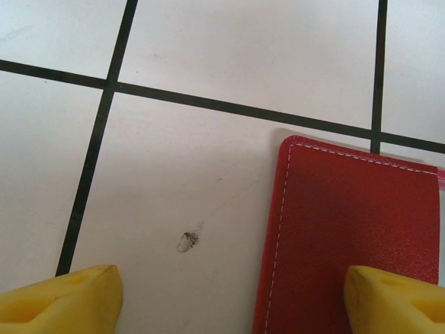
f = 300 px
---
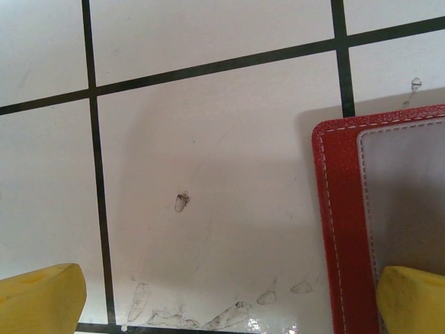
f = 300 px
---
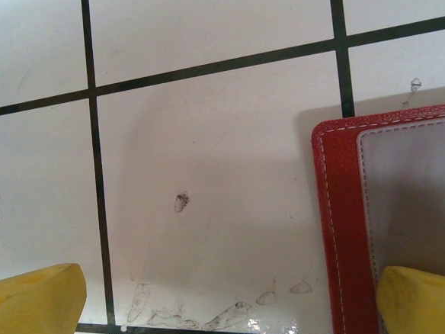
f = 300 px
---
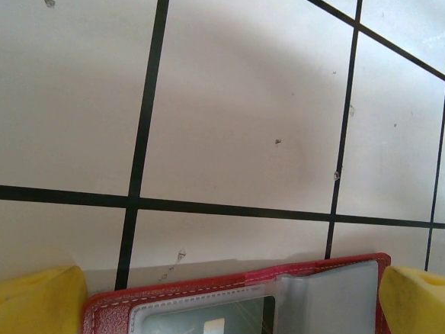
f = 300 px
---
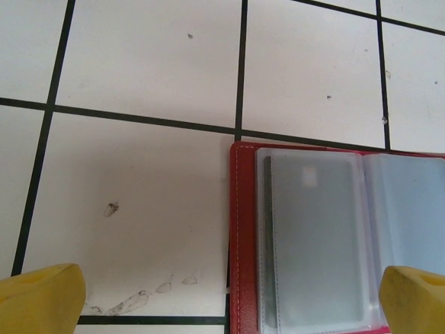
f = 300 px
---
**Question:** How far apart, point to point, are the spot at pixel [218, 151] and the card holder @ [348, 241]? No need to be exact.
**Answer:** 9 centimeters.

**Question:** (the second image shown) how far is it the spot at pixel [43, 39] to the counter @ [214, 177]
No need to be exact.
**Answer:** 10 centimeters.

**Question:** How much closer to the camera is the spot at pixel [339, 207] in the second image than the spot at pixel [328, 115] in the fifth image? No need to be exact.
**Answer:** 9 centimeters.

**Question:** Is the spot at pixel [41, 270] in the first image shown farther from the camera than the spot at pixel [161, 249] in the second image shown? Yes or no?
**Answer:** No.

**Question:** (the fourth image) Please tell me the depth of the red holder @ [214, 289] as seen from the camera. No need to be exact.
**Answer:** 11 centimeters.

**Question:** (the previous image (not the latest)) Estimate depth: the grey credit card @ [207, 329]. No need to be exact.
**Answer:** 11 centimeters.

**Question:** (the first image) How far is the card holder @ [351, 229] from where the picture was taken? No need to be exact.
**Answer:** 10 centimeters.

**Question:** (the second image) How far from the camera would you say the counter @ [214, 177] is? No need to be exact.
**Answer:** 11 centimeters.

